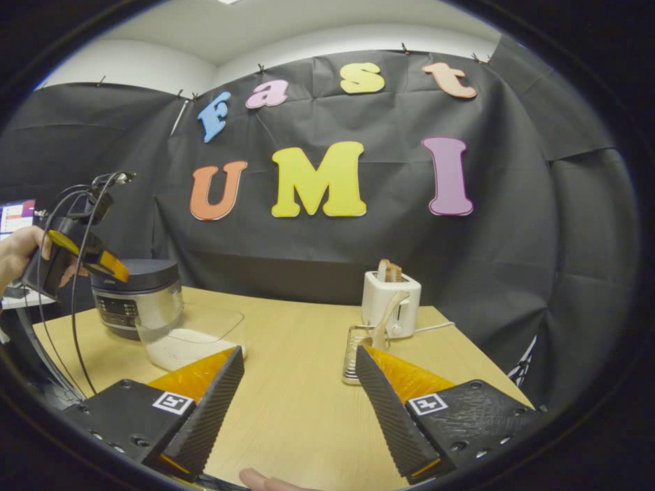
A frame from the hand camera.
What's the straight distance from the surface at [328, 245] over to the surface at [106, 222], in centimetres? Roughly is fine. ~122 centimetres
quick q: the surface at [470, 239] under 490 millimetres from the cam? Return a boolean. false
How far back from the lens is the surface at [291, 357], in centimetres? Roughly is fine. ~44 centimetres
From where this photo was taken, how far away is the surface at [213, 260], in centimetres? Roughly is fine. ~91 centimetres
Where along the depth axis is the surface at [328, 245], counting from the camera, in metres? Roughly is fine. ~0.82 metres
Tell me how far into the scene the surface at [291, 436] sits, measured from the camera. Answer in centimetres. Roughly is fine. ~20 centimetres
